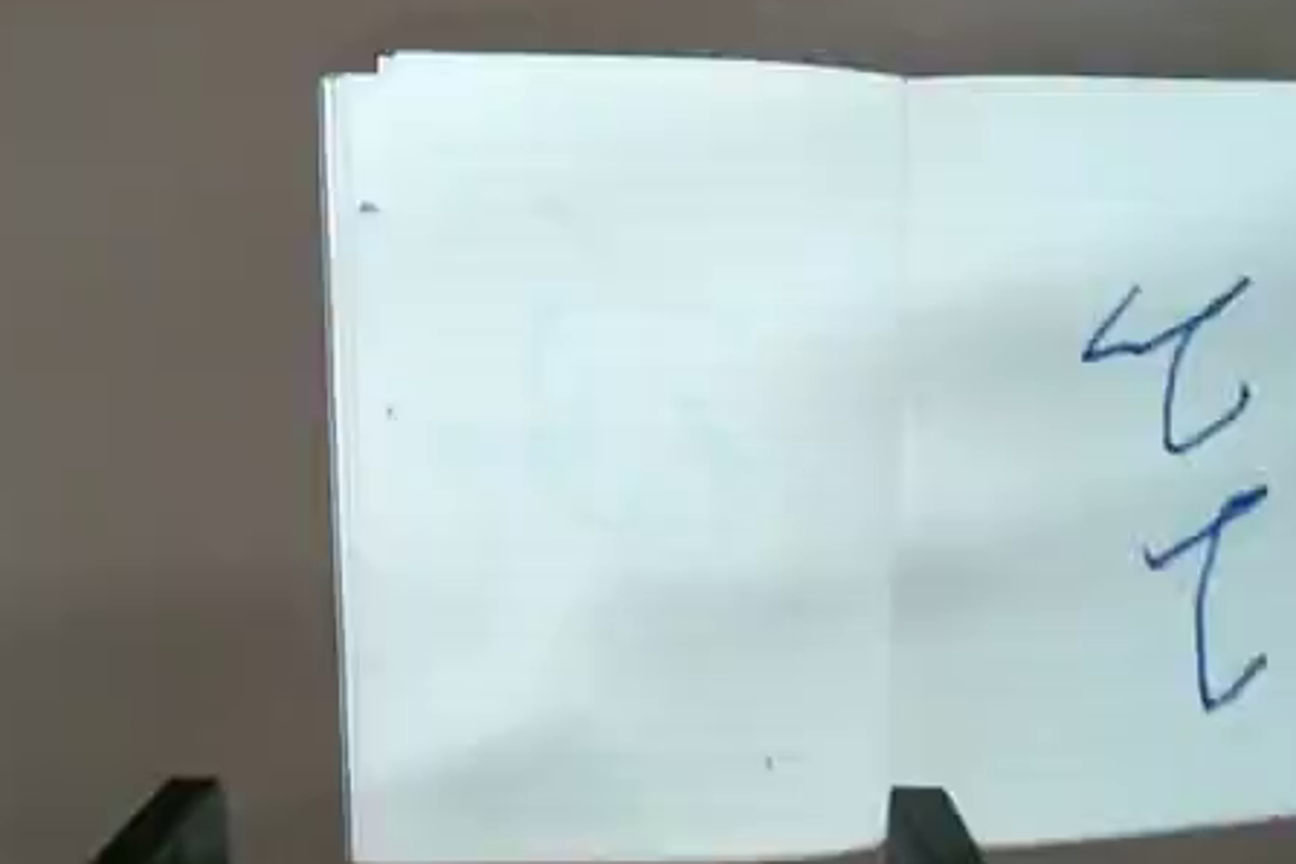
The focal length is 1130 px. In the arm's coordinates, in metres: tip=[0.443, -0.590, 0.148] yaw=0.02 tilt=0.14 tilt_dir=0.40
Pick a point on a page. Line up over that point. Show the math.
Page: at (1129, 247)
Where the gripper would land: (532, 584)
Gap right in the picture ≈ 0.164 m
Gap up in the picture ≈ 0.090 m
Picture right, in the arm's axes = (cos(yaw), sin(yaw)) = (cos(0.02), sin(0.02)) = (1.000, 0.020)
Picture up, in the arm's axes = (-sin(yaw), cos(yaw)) = (-0.020, 1.000)
Move = gap right × picture right + gap up × picture up = 0.164 × (1.000, 0.020) + 0.090 × (-0.020, 1.000) = (0.162, 0.093) m
Target = tip + move = (0.443, -0.590) + (0.162, 0.093) = (0.605, -0.497) m
Distance to move = √(0.162² + 0.093²) = 0.187 m
Lined up to begin with (within 0.02 m)? 0.187 ≥ 0.02, so no
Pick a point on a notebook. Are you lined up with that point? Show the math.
Notebook: at (827, 436)
Where the gripper would land: (532, 584)
Gap right in the picture ≈ 0.080 m
Gap up in the picture ≈ 0.038 m
Picture right, in the arm's axes = (cos(yaw), sin(yaw)) = (cos(0.02), sin(0.02)) = (1.000, 0.020)
Picture up, in the arm's axes = (-sin(yaw), cos(yaw)) = (-0.020, 1.000)
Move = gap right × picture right + gap up × picture up = 0.080 × (1.000, 0.020) + 0.038 × (-0.020, 1.000) = (0.079, 0.040) m
Target = tip + move = (0.443, -0.590) + (0.079, 0.040) = (0.522, -0.550) m
Distance to move = √(0.079² + 0.040²) = 0.089 m
Lined up (within 0.02 m)? 0.089 ≥ 0.02, so no
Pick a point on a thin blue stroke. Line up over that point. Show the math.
Thin blue stroke: at (1239, 505)
Where the gripper would land: (532, 584)
Gap right in the picture ≈ 0.198 m
Gap up in the picture ≈ 0.018 m
Picture right, in the arm's axes = (cos(yaw), sin(yaw)) = (cos(0.02), sin(0.02)) = (1.000, 0.020)
Picture up, in the arm's axes = (-sin(yaw), cos(yaw)) = (-0.020, 1.000)
Move = gap right × picture right + gap up × picture up = 0.198 × (1.000, 0.020) + 0.018 × (-0.020, 1.000) = (0.198, 0.022) m
Target = tip + move = (0.443, -0.590) + (0.198, 0.022) = (0.641, -0.568) m
Distance to move = √(0.198² + 0.022²) = 0.199 m
Lined up to begin with (within 0.02 m)? 0.199 ≥ 0.02, so no
